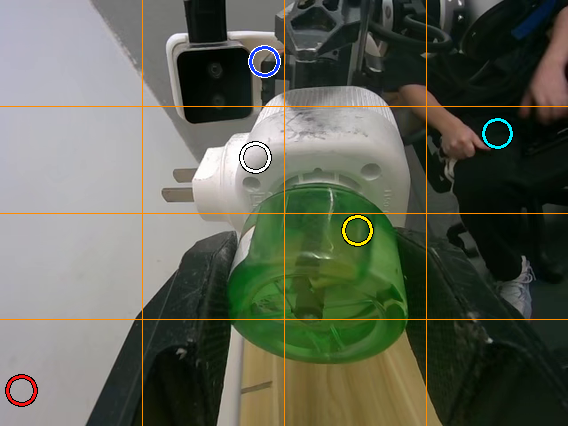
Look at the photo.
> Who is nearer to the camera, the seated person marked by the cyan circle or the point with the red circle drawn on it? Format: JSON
{"answer": "point with the red circle drawn on it"}
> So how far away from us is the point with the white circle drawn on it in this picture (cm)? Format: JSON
{"answer_cm": 9.4}
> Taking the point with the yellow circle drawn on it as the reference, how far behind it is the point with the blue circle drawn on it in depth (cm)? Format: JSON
{"answer_cm": 10.2}
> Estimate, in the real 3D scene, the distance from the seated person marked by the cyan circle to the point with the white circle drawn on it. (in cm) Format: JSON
{"answer_cm": 104.2}
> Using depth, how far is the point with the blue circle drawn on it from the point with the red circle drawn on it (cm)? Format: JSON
{"answer_cm": 26.3}
